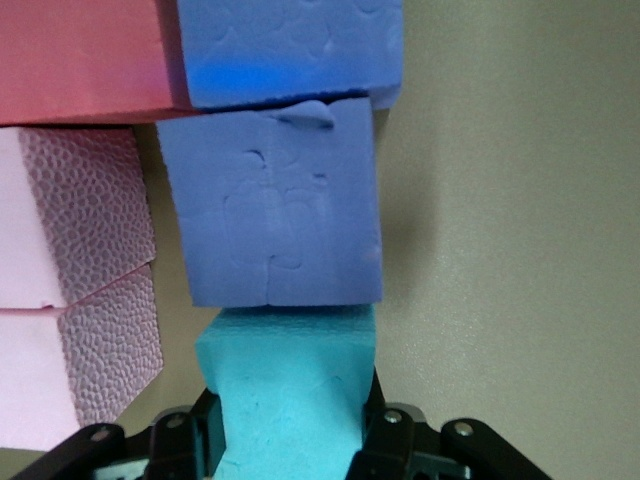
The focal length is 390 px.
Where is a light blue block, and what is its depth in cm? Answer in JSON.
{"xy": [290, 384], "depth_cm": 12.4}
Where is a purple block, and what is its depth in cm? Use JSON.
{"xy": [270, 204], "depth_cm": 11.2}
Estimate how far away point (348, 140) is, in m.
0.104
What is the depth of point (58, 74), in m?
0.112
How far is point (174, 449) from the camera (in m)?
0.096
